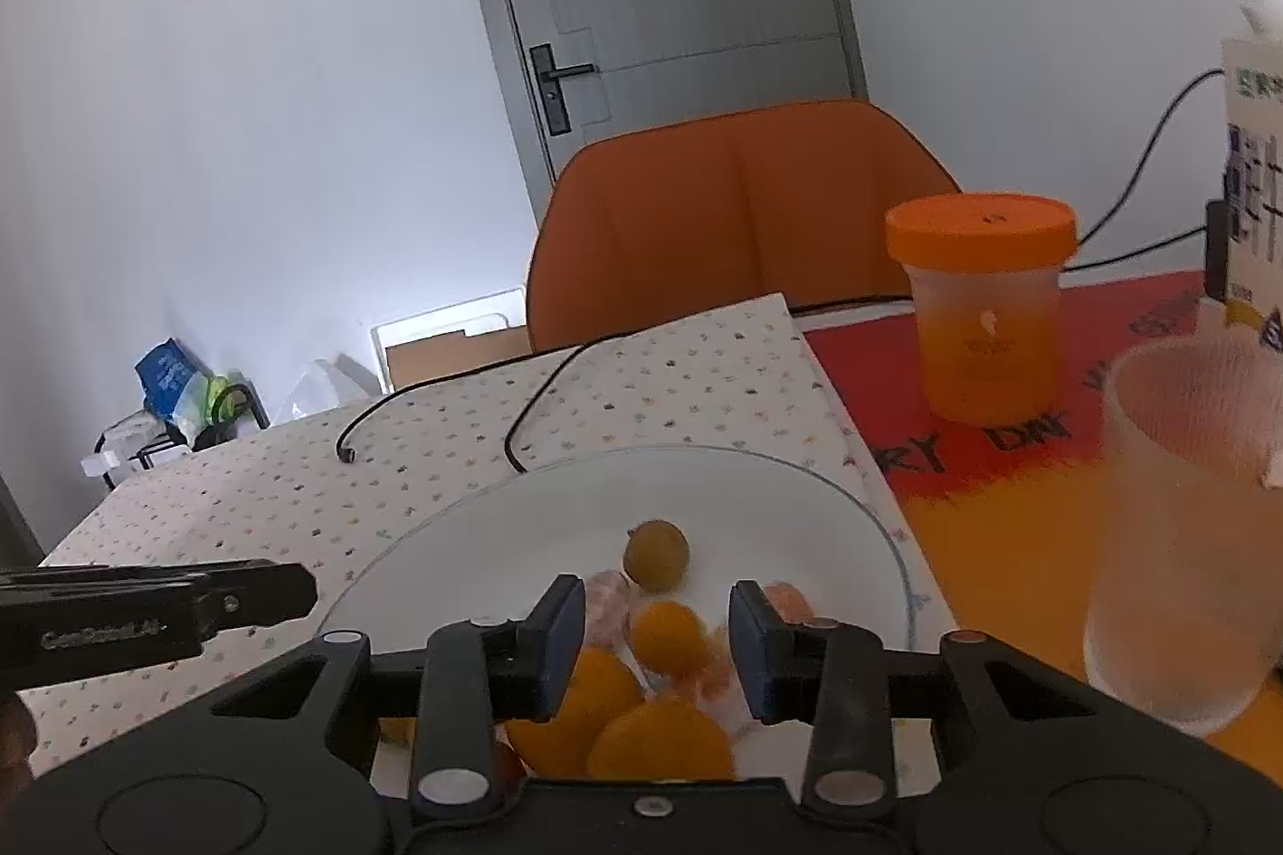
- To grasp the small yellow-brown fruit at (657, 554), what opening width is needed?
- About 2.5 centimetres
